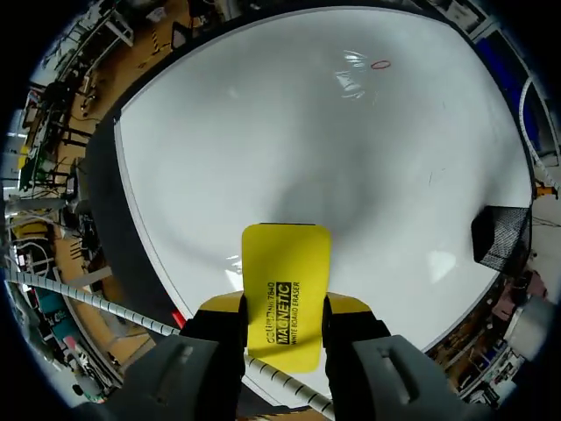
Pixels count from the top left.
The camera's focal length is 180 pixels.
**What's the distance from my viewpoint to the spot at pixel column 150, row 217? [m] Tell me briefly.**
About 0.180 m from the camera.

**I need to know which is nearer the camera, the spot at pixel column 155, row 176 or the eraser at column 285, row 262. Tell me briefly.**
The eraser at column 285, row 262, it seems.

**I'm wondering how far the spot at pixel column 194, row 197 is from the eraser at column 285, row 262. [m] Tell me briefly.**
Estimated: 0.134 m.

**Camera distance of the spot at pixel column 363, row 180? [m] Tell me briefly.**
Close to 0.167 m.

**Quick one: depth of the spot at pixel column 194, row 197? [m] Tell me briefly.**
Roughly 0.176 m from the viewpoint.

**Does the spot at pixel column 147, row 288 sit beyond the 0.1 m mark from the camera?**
Yes

